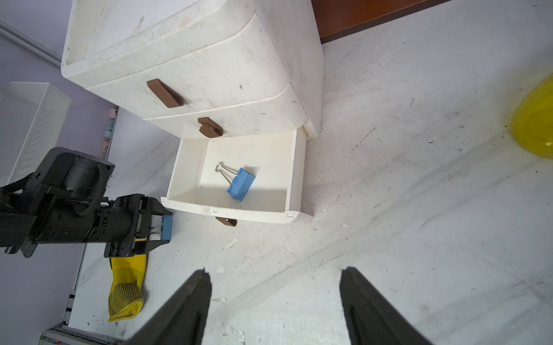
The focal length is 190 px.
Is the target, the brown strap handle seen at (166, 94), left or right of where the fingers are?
left
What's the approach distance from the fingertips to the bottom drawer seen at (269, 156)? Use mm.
286 millimeters
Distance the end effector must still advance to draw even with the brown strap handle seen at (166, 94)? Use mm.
161 millimeters
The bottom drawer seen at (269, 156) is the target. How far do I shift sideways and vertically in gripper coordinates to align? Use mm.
left by 9 millimeters, down by 60 millimeters
